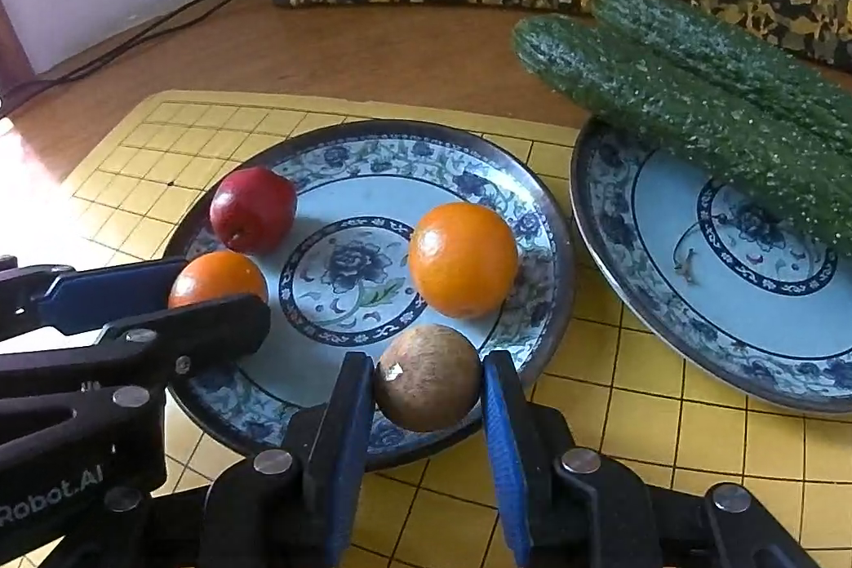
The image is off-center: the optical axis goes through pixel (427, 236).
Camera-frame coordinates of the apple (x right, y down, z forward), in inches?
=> (-2.5, -0.5, 6.7)
